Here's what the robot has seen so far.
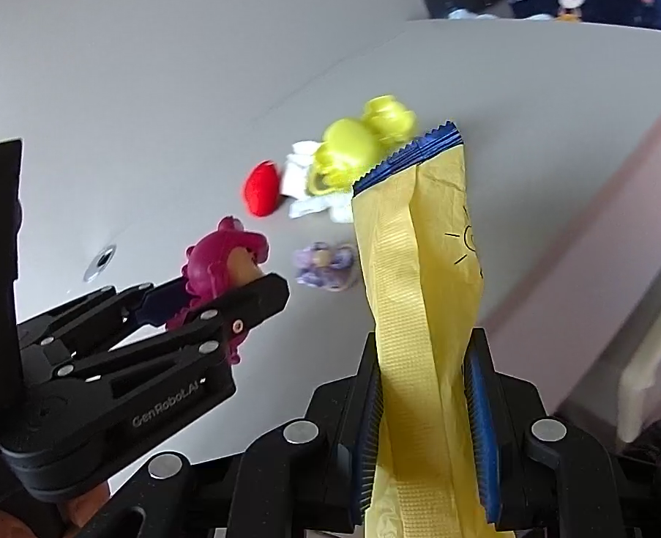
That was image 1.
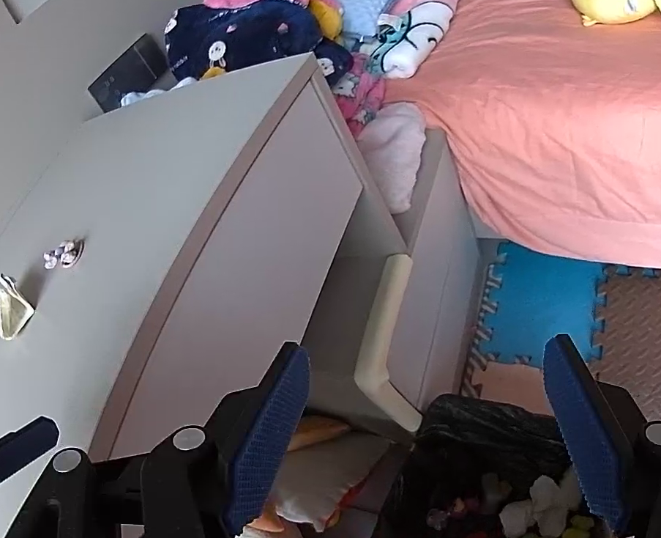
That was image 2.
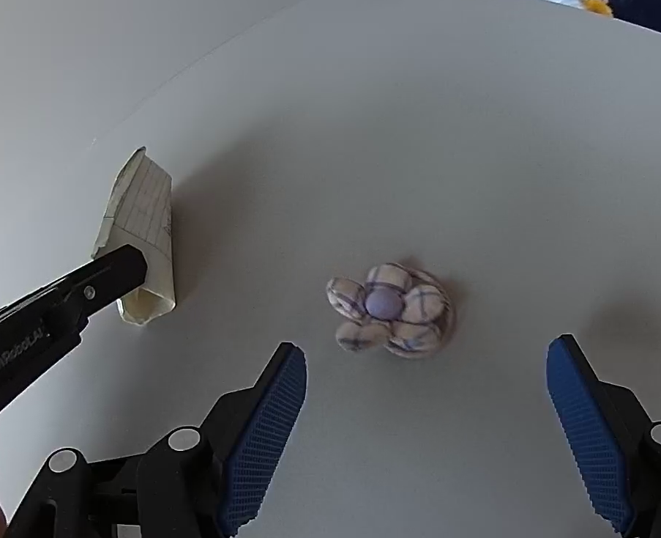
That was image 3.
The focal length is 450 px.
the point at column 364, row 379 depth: 15 cm
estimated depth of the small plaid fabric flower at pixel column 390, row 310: 15 cm
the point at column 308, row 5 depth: 38 cm
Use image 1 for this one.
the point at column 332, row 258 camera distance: 29 cm
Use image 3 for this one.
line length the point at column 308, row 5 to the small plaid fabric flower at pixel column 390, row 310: 35 cm
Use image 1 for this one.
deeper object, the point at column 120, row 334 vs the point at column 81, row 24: the point at column 81, row 24
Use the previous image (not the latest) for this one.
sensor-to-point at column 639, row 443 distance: 7 cm
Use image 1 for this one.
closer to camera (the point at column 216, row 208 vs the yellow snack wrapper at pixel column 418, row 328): the yellow snack wrapper at pixel column 418, row 328
